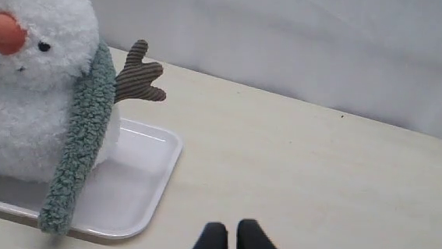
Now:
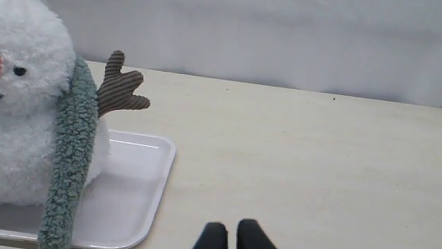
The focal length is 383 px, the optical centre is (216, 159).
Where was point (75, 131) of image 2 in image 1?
[90, 114]
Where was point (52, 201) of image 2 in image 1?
[58, 181]
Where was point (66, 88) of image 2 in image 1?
[86, 70]
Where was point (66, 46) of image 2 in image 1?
[92, 28]
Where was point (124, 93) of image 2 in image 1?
[142, 83]
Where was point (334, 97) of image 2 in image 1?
[342, 114]
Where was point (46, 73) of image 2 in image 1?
[69, 53]
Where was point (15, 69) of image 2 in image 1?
[39, 44]
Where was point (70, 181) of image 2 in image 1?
[78, 163]
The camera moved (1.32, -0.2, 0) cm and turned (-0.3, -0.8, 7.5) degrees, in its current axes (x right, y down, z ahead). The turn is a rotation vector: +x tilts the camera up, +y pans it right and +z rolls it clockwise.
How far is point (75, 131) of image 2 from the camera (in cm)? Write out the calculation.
Match in image 1: (90, 114)
Lens distortion: small
With the camera's turn undone = (90, 114) rotated by (0.3, 0.8, -7.5) degrees = (91, 129)
Disparity in x = 91 - 75 = 16 px
Pixels from centre = 91 - 216 = -125 px
Depth = (focal length · move right - pixels from centre · move ahead) / disparity = (383 · 1.32 - (-125) · 0) / 16 = (505.56 - 0) / 16 = 505.56 / 16 = 31.6 cm
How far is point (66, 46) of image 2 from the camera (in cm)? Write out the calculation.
Match in image 1: (92, 28)
Lens distortion: small
With the camera's turn undone = (92, 28) rotated by (0.3, 0.8, -7.5) degrees = (82, 43)
Disparity in x = 82 - 66 = 16 px
Pixels from centre = 82 - 216 = -134 px
Depth = (focal length · move right - pixels from centre · move ahead) / disparity = (383 · 1.32 - (-134) · 0) / 16 = (505.56 - 0) / 16 = 505.56 / 16 = 31.6 cm
